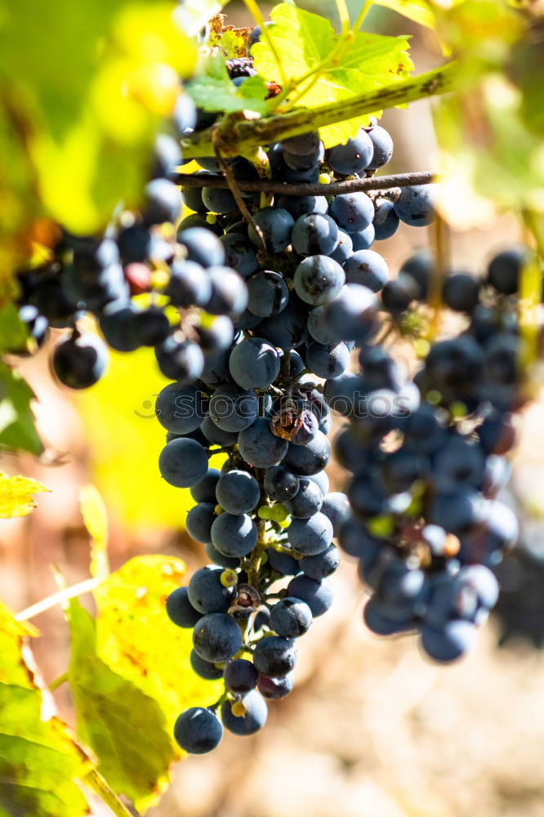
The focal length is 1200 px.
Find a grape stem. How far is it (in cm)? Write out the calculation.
Pixel: (318, 116)
Endpoints: (184, 150), (453, 77)
Size in pixels = sqrt((453 - 184)**2 + (150 - 77)**2) = 279 px
True size ~ 6.9 cm
Distance = focal length * true size / size in pixels = 1200 * 6.9 / 279 = 29.7 cm
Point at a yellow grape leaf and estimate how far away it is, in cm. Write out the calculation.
Pixel: (150, 634)
Endpoints: (122, 565), (171, 729)
Size in pixels = sqrt((171 - 122)**2 + (729 - 565)**2) = 171 px
True size ~ 5.8 cm
Distance = focal length * true size / size in pixels = 1200 * 5.8 / 171 = 40.7 cm
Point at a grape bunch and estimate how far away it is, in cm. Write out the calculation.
Pixel: (274, 413)
Endpoints: (210, 747), (318, 139)
Size in pixels = sqrt((318 - 210)**2 + (747 - 139)**2) = 618 px
True size ~ 17.9 cm
Distance = focal length * true size / size in pixels = 1200 * 17.9 / 618 = 34.8 cm
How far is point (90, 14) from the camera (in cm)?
24.6
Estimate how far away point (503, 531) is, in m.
0.29
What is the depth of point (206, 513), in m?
0.36
